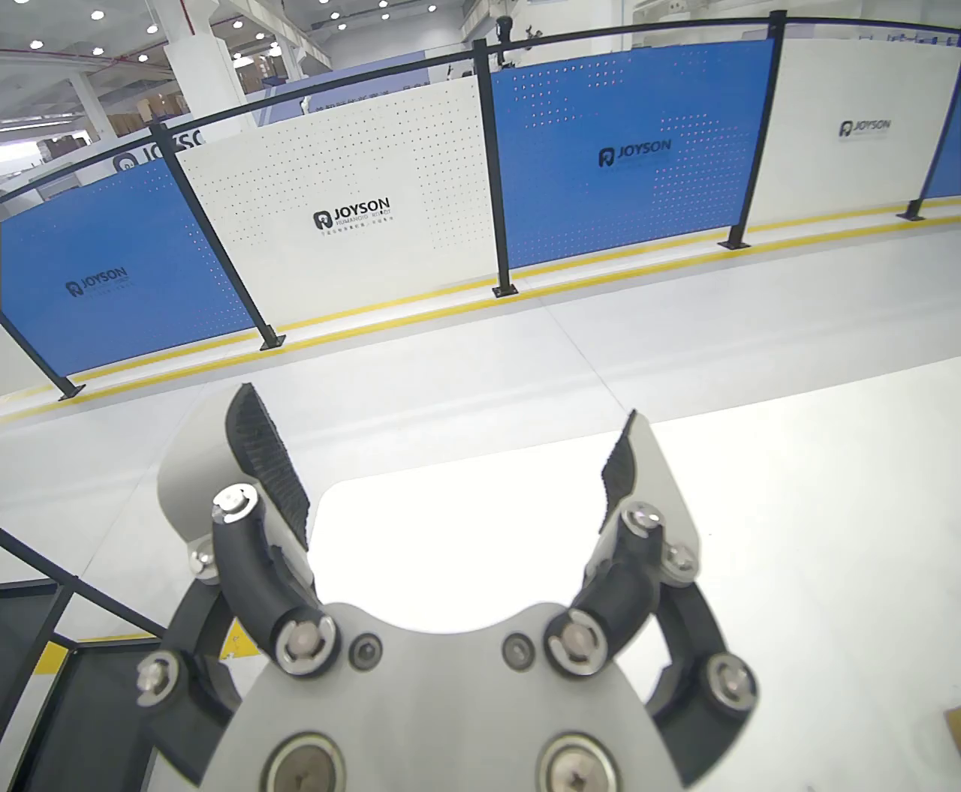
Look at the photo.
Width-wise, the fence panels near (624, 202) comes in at 91 centimeters.
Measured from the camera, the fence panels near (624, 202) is 191 centimeters away.
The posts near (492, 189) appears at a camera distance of 180 centimeters.
